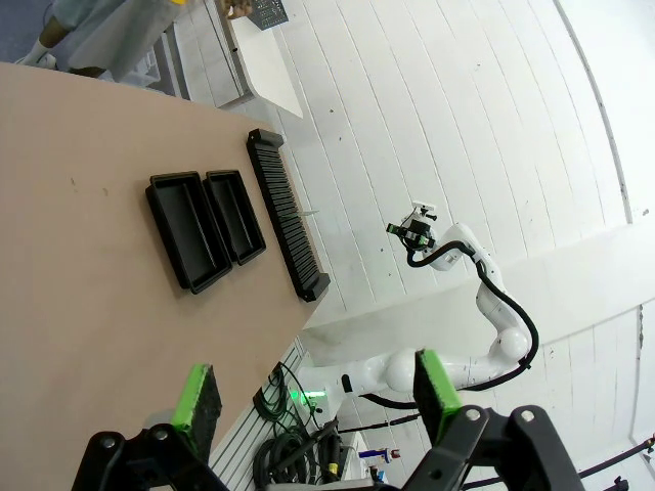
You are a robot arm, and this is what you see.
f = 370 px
Estimate the real-world distance between the point at <431, 410> and the point at <183, 129>. Answer in m. Number only.
0.69

Can you measure the point at <565, 399> to the point at <609, 358>? Answer in m. Number only.
0.41

Figure out whether the point at <183, 129> or the point at <529, 257> is nearer the camera.
point at <183, 129>

distance from camera to the point at <431, 410>? Answer in m. Number only.
0.12

